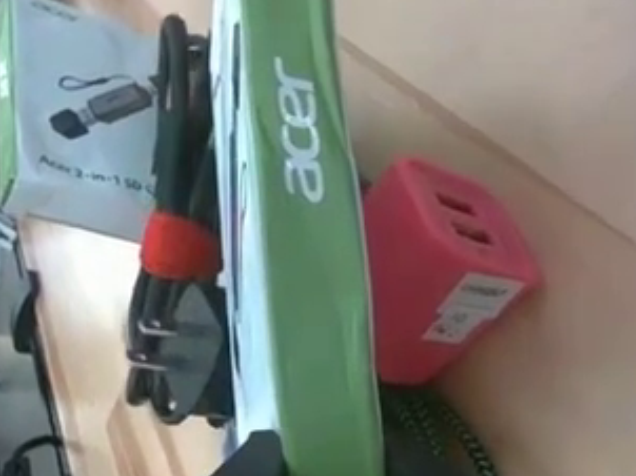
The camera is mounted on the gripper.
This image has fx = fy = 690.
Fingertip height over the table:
59 mm
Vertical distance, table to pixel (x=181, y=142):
46 mm
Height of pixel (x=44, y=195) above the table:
75 mm
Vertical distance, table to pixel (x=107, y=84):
49 mm
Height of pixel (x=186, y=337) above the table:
42 mm
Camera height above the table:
129 mm
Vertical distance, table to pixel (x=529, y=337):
0 mm
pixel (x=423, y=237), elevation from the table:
33 mm
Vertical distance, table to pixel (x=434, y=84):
0 mm
